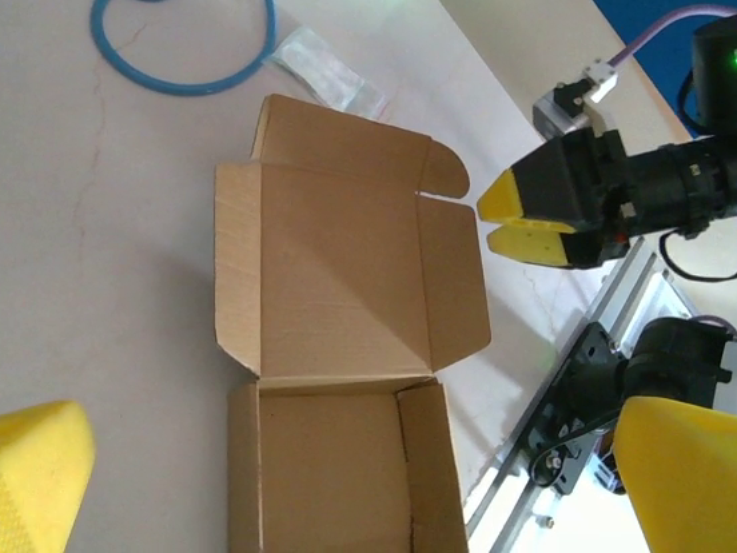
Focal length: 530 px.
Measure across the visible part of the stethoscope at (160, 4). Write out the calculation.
True span ≈ 17.1 cm
Endpoints: (94, 4), (273, 4)
Span in pixels = 273 - 94 = 179 px
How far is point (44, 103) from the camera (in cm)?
37.8
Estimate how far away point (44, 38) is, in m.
0.397
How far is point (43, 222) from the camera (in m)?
0.348
